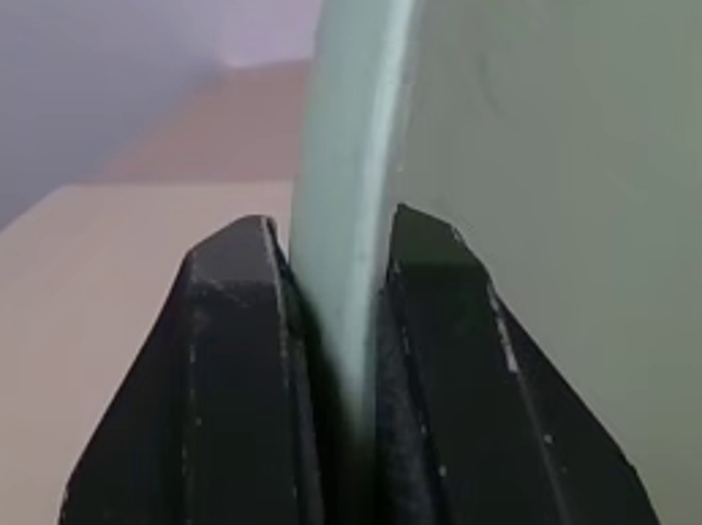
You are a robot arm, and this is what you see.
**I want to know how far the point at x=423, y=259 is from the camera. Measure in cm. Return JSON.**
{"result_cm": 7.6}

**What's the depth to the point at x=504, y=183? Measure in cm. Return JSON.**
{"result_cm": 11.7}

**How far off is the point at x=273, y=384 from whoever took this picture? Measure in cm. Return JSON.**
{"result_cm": 6.7}

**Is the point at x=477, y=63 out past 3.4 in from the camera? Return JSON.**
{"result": true}

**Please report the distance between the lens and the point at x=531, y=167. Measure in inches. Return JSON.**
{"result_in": 4.8}

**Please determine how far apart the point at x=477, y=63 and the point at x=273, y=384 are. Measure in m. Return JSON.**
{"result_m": 0.056}

